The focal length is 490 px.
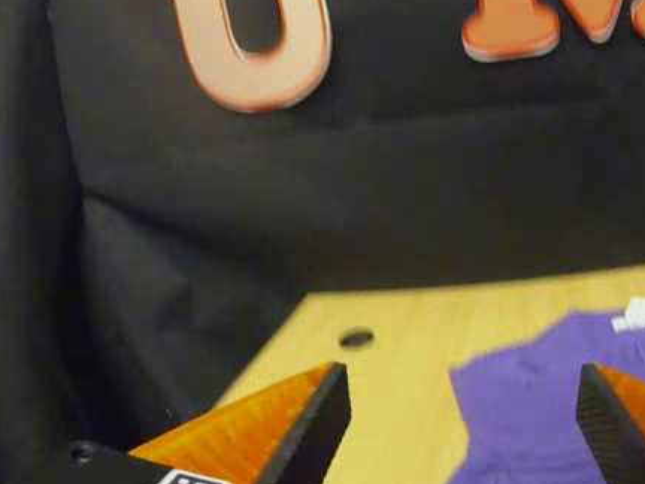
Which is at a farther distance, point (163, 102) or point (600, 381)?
point (163, 102)

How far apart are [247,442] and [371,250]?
67.1 centimetres

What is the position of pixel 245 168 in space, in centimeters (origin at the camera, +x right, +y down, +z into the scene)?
(-13.6, -13.8, 80.7)

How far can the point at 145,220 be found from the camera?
3.258ft

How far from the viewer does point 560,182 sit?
0.585 m

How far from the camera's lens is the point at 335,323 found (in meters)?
0.813

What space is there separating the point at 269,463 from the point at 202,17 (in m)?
0.811

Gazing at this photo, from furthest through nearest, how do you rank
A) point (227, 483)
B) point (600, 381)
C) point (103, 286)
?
point (103, 286) → point (600, 381) → point (227, 483)

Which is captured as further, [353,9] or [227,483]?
[353,9]

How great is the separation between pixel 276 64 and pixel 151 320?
71.9cm

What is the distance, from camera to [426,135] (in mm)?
640

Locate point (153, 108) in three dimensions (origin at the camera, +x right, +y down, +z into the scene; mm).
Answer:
(-341, -271, 853)

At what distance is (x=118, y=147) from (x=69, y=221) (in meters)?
0.250

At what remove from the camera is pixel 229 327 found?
1010 millimetres

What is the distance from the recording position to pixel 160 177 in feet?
3.008

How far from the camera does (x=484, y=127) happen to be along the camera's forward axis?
59.7 cm

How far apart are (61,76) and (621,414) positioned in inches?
48.04

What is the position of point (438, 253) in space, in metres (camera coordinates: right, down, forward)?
(0.177, 0.021, 0.724)

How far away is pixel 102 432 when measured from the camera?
0.957 meters

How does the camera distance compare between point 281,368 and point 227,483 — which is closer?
point 227,483

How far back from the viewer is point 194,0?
717mm

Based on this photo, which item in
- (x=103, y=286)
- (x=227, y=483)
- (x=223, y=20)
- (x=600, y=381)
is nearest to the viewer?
(x=227, y=483)

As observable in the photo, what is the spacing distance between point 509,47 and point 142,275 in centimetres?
91.3
